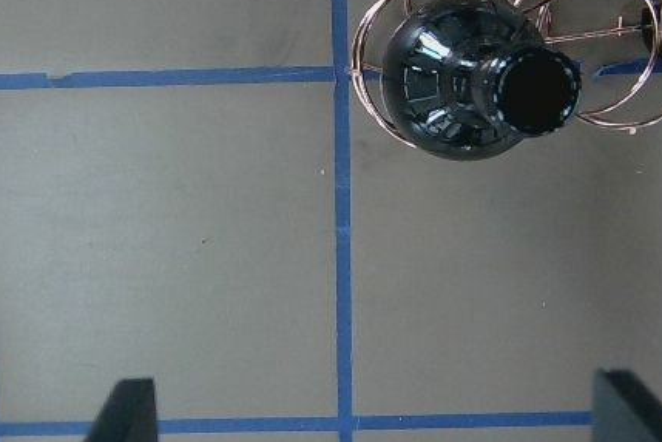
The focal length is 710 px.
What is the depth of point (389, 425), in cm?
48.8
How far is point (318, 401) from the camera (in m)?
0.486
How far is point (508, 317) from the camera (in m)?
0.478
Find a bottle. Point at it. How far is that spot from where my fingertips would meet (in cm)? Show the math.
Where the fingertips would meet: at (370, 389), depth ≈ 16.0 cm
Bottle: at (472, 79), depth ≈ 23.9 cm
Ahead = object depth − fingertip depth = 23.9 − 16.0 = 7.9 cm
Right of the fingertips ≈ 4.0 cm
Down from the fingertips ≈ -7.4 cm
Total distance = √(ahead² + right² + down²) = √(7.9² + 4.0² + (-7.4)²) = 11.5 cm
